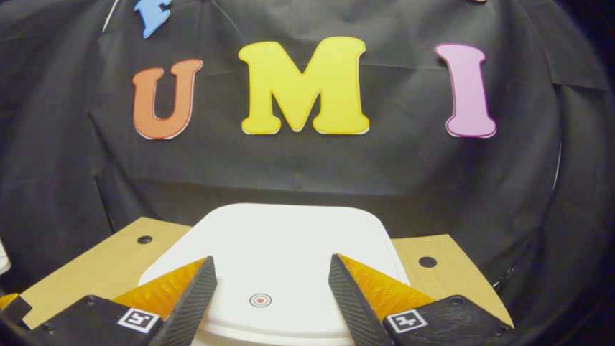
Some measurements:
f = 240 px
How far from the camera would you say the surface at (376,179) is (centimeters)? A rough figure will do.
Answer:
59 cm
which one is more distant the surface at (323,103) or the surface at (225,308)
Answer:
the surface at (323,103)
So how far is the surface at (118,279) from the surface at (323,103) (centimeters)? A rough figure will do.
Answer:
77 cm
